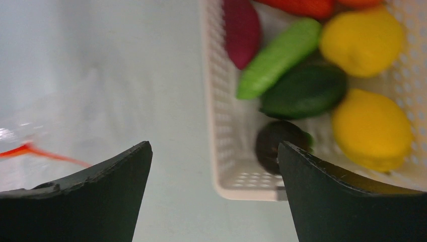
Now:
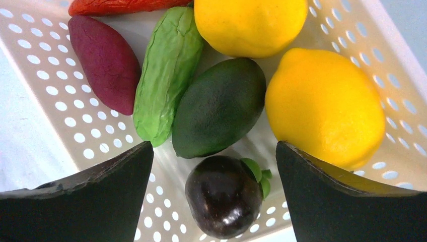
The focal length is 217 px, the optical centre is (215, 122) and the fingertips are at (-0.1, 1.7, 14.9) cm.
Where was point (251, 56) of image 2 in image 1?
[346, 70]
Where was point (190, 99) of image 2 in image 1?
[294, 78]
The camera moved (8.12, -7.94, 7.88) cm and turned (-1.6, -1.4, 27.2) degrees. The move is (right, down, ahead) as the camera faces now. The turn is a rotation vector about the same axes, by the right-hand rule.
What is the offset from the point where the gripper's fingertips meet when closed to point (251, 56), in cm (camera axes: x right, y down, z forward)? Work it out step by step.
Match in image 1: (346, 70)
Lens distortion: small
Without the rotation = (346, 70) rotated by (1.6, 1.4, -27.2) degrees = (314, 6)
Shift in x = 314 − 251 = 63 px
Pixels from centre = 314 − 215 = 99 px
Depth = (focal length × move right − pixels from centre × move ahead) / shift = (217 × 8.12 − 99 × 7.88) / 63 = (1762.04 − 780.12) / 63 = 981.92 / 63 = 15.6 cm
Right of the camera = (x − centre x) × depth / focal length = (251 − 215) × 15.6 / 217 = 2.6 cm
Down from the camera = (y − centre y) × depth / focal length = (56 − 122) × 15.6 / 217 = -4.7 cm
Offset = (right, down, depth) − fingertips = (2.6, -4.7, 15.6) − (-0.1, 1.7, 14.9) = (2.7, -6.4, 0.7) cm
If I closed now, would that point be between the fingertips? no
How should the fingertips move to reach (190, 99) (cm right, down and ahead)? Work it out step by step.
Match in image 1: (294, 78)
Lens distortion: small
Without the rotation = (294, 78) rotated by (1.6, 1.4, -27.2) degrees = (270, 38)
Shift in x = 270 − 190 = 80 px
Pixels from centre = 270 − 215 = 55 px
Depth = (focal length × move right − pixels from centre × move ahead) / shift = (217 × 8.12 − 55 × 7.88) / 80 = (1762.04 − 433.4) / 80 = 1328.64 / 80 = 16.6 cm
Right of the camera = (x − centre x) × depth / focal length = (190 − 215) × 16.6 / 217 = -1.9 cm
Down from the camera = (y − centre y) × depth / focal length = (99 − 122) × 16.6 / 217 = -1.8 cm
Offset = (right, down, depth) − fingertips = (-1.9, -1.8, 16.6) − (-0.1, 1.7, 14.9) = (-1.8, -3.5, 1.7) cm
If I closed now, would that point be between the fingertips? no
